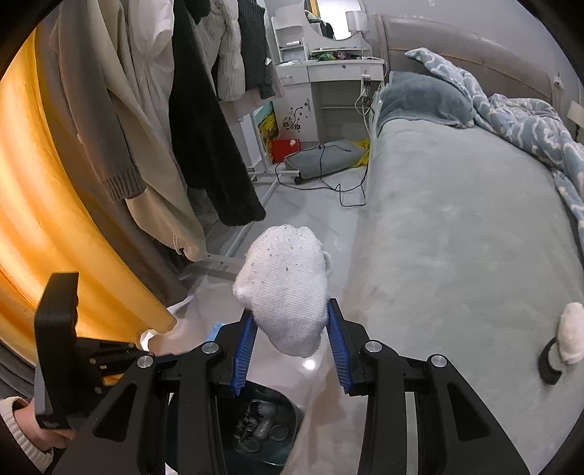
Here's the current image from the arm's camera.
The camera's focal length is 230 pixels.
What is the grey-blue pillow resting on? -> The pillow is resting on the bed, near the headboard.
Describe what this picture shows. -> A black gripper holds a crumpled white cloth item in a bedroom, with a grey-covered bed on the right, hanging clothes and a yellow-orange curtain on the left, and a white desk or vanity at the back.
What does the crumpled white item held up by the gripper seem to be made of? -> It seems to be made of soft fabric.
Relative to the camera, is the surface at (111,206) nearer than the surface at (291,295)? -> nope
